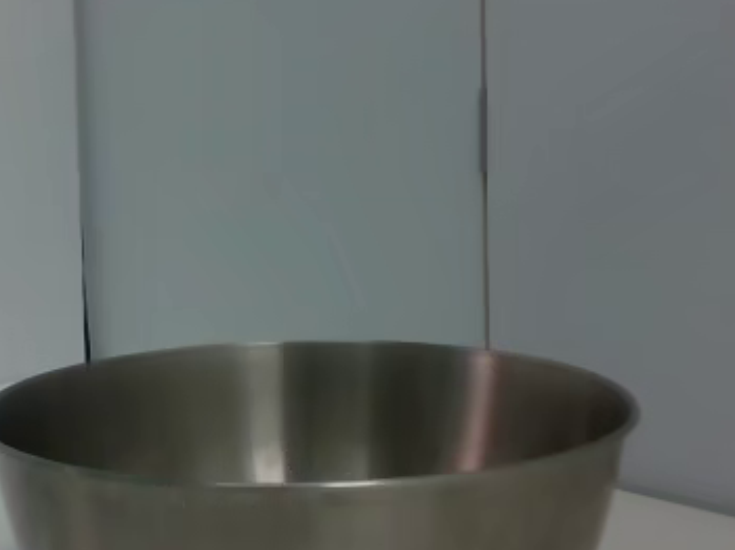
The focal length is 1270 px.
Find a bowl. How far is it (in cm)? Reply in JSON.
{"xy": [309, 525], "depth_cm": 34.5}
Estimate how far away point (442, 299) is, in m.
0.712
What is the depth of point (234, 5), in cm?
82.2
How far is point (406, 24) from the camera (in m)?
0.708
